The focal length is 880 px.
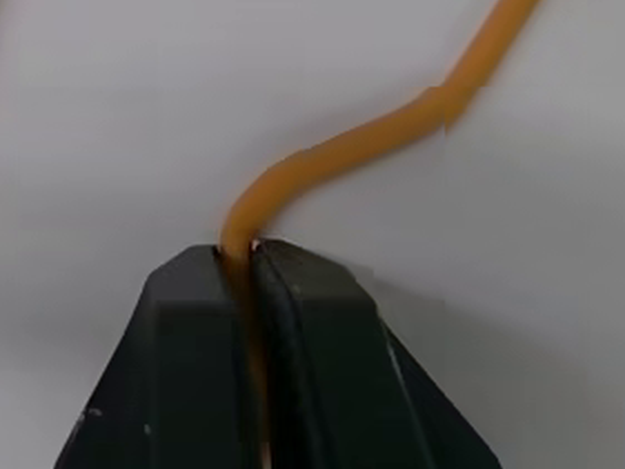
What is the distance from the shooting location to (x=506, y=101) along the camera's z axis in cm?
11.0

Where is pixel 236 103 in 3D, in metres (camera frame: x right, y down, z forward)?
(-0.009, -0.016, 0.105)

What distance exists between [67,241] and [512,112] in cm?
5.5

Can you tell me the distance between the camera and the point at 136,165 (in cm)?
10.1

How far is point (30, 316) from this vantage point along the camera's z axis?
0.10m

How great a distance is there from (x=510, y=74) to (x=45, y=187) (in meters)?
0.06

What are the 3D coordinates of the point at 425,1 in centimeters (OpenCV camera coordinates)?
(1.4, -2.9, 11.1)

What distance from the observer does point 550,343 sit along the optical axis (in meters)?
0.11

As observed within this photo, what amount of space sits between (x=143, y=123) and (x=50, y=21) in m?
0.02

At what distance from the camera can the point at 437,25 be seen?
0.362 ft

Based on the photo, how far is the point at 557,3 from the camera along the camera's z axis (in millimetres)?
114

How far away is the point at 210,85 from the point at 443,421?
0.168ft

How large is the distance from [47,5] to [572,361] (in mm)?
74

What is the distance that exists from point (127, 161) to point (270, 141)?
0.67 inches

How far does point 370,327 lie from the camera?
7.5 cm

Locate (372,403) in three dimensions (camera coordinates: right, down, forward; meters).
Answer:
(0.004, 0.013, 0.070)

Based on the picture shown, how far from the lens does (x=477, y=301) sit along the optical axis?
106 mm

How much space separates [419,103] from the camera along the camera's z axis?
0.355 feet
